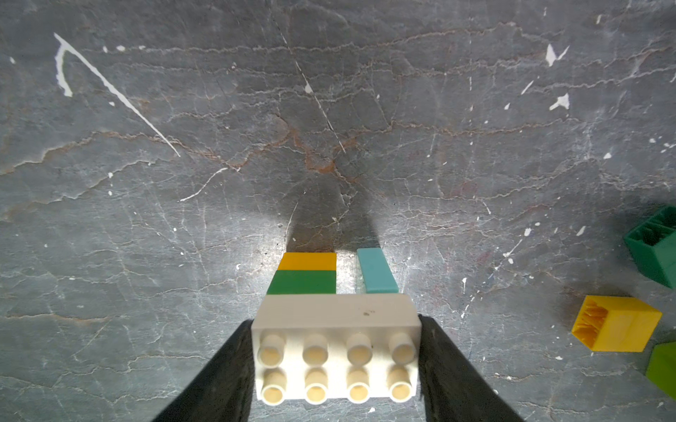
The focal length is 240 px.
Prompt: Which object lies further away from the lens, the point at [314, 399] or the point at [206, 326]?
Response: The point at [206, 326].

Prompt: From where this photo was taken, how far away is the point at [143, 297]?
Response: 0.148 meters.

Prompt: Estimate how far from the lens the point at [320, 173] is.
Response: 0.133 meters.

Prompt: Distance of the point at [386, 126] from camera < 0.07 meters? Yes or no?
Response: No.

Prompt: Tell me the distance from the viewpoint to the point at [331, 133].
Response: 0.127 meters.

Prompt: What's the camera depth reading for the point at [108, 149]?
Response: 0.124 meters.

